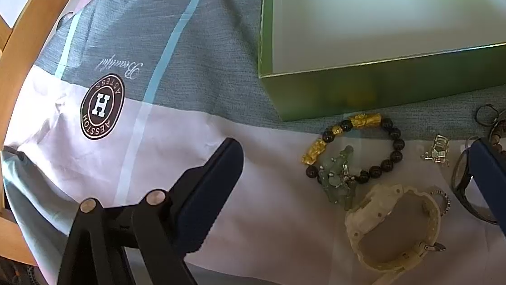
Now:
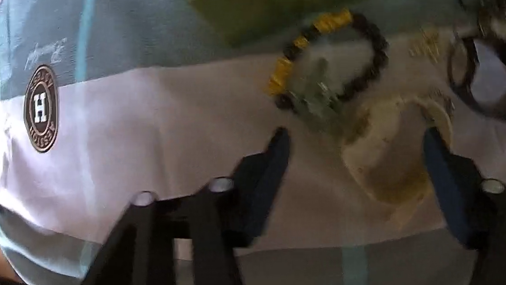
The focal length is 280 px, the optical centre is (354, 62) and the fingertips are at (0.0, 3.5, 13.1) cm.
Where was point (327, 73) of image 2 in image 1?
[351, 158]
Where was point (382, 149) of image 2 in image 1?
[375, 221]
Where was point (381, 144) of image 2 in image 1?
[375, 217]
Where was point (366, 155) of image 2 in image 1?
[362, 223]
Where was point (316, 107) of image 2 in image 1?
[336, 182]
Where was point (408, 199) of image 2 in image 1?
[389, 269]
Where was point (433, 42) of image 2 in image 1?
[442, 150]
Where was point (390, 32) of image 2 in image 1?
[411, 137]
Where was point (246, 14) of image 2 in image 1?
[300, 98]
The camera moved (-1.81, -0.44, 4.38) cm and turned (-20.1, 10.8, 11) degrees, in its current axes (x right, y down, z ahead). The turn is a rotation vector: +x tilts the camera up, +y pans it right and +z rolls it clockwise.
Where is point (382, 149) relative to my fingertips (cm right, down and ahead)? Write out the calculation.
Same point in image 1: (375, 221)
Lens distortion: too large to triangulate
Depth ≈ 13.4 cm
Right of the camera ≈ 1.4 cm
Down from the camera ≈ 4.4 cm
Offset = (right, down, depth) − fingertips = (1.4, 4.4, 13.4) − (0.0, 3.5, 13.1) = (1.4, 0.9, 0.3) cm
Would the fingertips close on that exact spot? yes
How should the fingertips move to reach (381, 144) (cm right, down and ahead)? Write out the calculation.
Same point in image 1: (375, 217)
Lens distortion: too large to triangulate
Depth ≈ 13.3 cm
Right of the camera = (x − centre x) × depth ÷ focal length = (381 − 354) × 13.3 ÷ 280 = 1.3 cm
Down from the camera = (y − centre y) × depth ÷ focal length = (144 − 62) × 13.3 ÷ 280 = 3.9 cm
Offset = (right, down, depth) − fingertips = (1.3, 3.9, 13.3) − (0.0, 3.5, 13.1) = (1.3, 0.4, 0.2) cm
Would the fingertips close on that exact spot? yes
